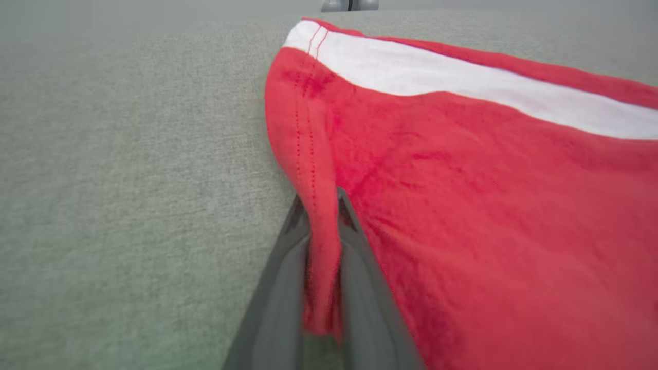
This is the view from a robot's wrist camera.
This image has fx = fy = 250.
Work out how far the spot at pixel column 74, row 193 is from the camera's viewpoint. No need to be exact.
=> roughly 98 millimetres
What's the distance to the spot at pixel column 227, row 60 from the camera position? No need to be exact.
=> roughly 147 millimetres
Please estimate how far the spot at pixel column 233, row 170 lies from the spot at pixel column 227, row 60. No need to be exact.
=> roughly 80 millimetres
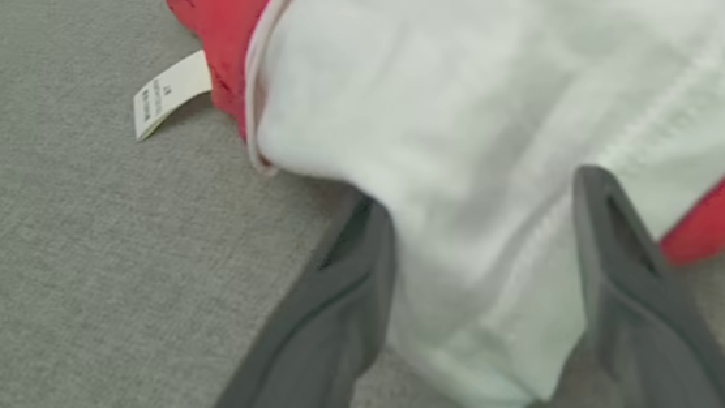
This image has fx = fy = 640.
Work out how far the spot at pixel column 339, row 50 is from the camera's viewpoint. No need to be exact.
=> roughly 122 millimetres
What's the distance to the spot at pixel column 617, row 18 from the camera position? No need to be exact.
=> roughly 98 millimetres
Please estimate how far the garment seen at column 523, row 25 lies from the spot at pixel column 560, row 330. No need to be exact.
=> roughly 51 millimetres
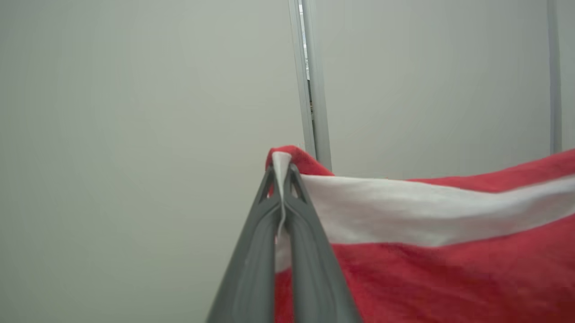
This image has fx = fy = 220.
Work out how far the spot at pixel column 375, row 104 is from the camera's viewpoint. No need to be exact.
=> roughly 621 millimetres
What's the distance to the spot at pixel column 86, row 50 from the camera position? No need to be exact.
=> roughly 430 millimetres
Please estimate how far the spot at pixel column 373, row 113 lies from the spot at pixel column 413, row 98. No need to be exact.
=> roughly 130 millimetres
